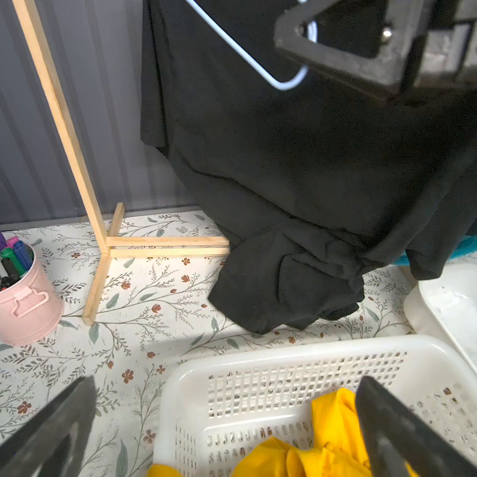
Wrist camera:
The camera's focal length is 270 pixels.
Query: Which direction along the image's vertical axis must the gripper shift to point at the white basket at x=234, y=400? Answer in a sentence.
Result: For the jaws to point directly at the white basket at x=234, y=400, the camera frame direction is down.
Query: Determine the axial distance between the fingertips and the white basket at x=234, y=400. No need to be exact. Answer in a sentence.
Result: The approach depth from the fingertips to the white basket at x=234, y=400 is about 138 mm.
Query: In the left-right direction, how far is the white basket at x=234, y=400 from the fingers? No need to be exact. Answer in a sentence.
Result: Taken left-right from the claw, the white basket at x=234, y=400 is located 14 mm to the right.
